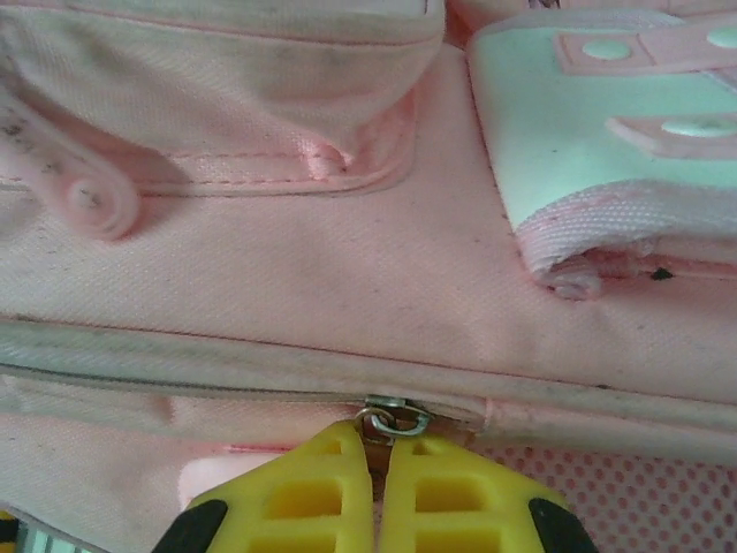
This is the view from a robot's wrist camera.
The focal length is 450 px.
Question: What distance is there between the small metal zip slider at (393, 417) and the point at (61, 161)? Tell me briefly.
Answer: Estimated: 3.3 inches.

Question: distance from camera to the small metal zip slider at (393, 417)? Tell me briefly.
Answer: Looks like 3.6 inches.

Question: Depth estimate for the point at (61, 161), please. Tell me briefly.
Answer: Around 3.5 inches.

